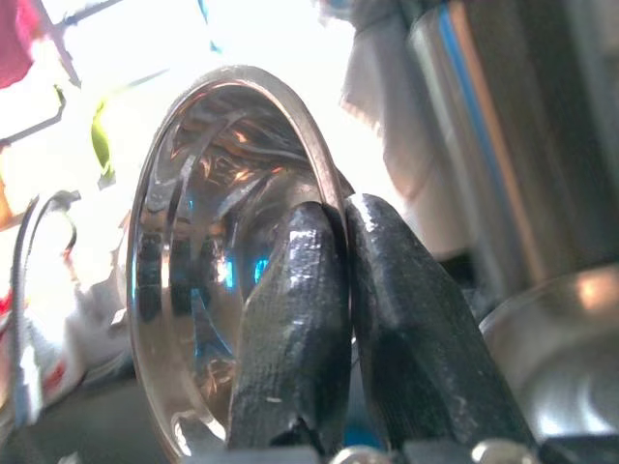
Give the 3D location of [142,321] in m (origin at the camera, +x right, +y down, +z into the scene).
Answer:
(-0.077, 0.046, 0.181)

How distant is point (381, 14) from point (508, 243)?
0.226m

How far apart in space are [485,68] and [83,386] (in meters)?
0.605

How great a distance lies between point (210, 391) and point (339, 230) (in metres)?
0.122

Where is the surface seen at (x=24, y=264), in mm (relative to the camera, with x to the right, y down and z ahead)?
(-272, 40, 372)

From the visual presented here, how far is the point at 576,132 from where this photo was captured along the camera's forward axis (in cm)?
24.0

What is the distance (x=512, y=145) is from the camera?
0.255 metres

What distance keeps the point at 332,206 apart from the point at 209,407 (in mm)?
126

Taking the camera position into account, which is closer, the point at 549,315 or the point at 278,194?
the point at 278,194

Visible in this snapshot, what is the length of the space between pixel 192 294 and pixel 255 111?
3.79 inches

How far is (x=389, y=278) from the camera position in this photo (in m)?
0.065

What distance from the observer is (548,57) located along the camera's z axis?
0.235 meters

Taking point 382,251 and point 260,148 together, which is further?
point 260,148

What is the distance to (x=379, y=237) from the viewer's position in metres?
0.074

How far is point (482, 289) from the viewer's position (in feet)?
1.037

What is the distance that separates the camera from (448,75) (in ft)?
0.876

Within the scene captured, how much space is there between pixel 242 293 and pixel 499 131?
0.202 m

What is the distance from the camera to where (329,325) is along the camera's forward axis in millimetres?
59

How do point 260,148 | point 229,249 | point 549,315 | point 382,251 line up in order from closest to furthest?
point 382,251
point 260,148
point 229,249
point 549,315

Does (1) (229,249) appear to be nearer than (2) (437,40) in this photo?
Yes

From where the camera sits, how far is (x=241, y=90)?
0.122 m

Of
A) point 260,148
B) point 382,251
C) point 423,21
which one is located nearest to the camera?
point 382,251

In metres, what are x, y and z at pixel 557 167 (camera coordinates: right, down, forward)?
(0.162, -0.035, 0.246)
